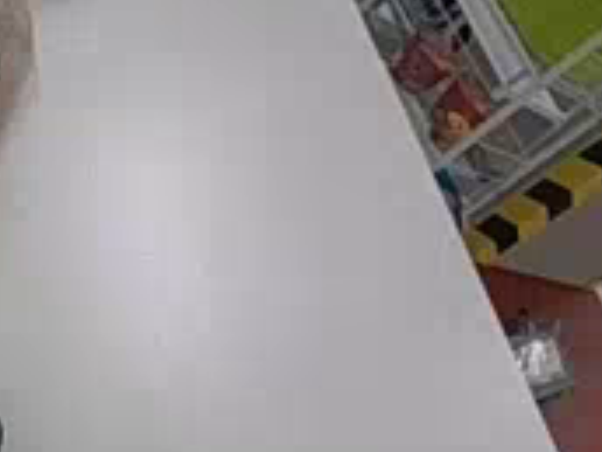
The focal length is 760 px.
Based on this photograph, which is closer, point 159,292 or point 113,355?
point 113,355

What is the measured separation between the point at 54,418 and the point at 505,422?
253mm

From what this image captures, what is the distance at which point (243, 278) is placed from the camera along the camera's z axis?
0.33 metres

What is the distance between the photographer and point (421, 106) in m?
1.72

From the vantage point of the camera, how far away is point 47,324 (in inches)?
9.96

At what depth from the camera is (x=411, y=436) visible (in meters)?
0.35

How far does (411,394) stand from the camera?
0.36 metres

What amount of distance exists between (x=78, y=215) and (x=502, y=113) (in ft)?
4.24

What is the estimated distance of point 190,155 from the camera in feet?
1.16

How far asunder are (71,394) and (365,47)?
38.2 cm

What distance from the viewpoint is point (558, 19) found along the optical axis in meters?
1.46

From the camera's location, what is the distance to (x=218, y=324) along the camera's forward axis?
1.003ft

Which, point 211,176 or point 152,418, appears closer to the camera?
point 152,418

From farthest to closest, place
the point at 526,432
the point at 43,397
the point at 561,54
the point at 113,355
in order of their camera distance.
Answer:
1. the point at 561,54
2. the point at 526,432
3. the point at 113,355
4. the point at 43,397

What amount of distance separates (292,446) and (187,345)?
2.26 inches

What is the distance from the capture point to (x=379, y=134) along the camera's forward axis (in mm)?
492

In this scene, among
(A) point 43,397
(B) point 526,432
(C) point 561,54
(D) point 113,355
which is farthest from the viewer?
(C) point 561,54

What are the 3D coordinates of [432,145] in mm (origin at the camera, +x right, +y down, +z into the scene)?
(279, -171, 1636)

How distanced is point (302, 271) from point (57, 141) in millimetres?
127

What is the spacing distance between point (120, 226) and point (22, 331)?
67 mm

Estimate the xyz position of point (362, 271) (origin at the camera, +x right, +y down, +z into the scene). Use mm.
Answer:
(31, 24, 394)

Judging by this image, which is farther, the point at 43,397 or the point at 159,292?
the point at 159,292

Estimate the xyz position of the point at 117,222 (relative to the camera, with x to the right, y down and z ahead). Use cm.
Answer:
(-7.3, -0.1, 30.0)
